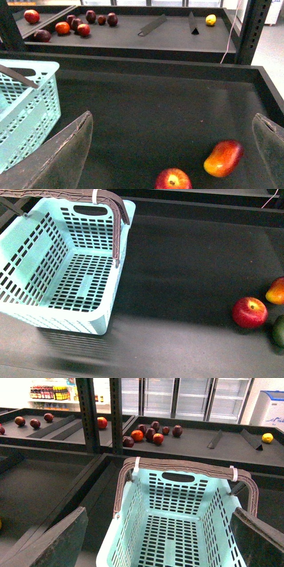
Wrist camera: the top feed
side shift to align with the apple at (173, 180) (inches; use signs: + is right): 1.1
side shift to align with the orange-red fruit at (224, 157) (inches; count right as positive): 5.9
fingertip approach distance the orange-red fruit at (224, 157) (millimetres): 221
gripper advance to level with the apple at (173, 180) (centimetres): 16.3
